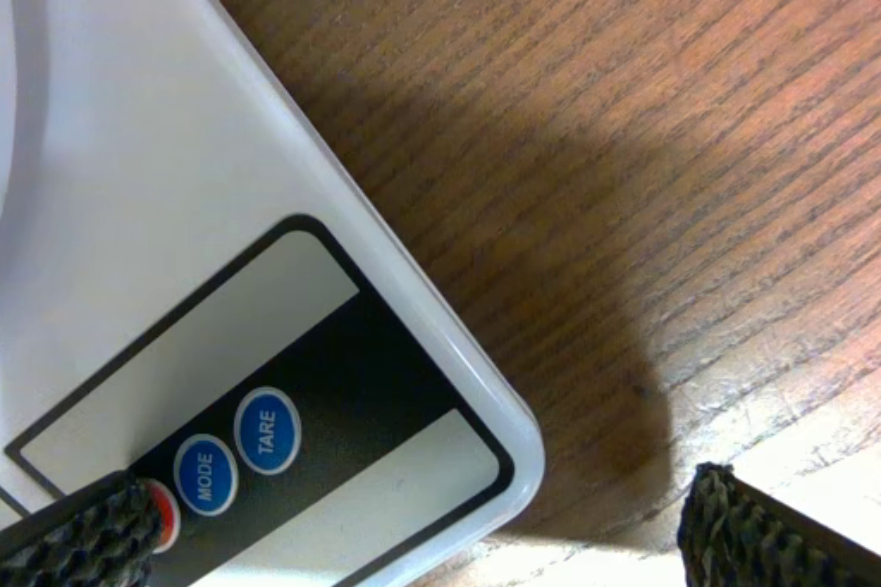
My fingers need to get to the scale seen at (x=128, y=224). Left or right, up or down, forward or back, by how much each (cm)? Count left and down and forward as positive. (+4.3, -4.7, +0.9)
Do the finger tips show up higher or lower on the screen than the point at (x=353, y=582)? higher
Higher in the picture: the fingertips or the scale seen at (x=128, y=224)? the scale seen at (x=128, y=224)
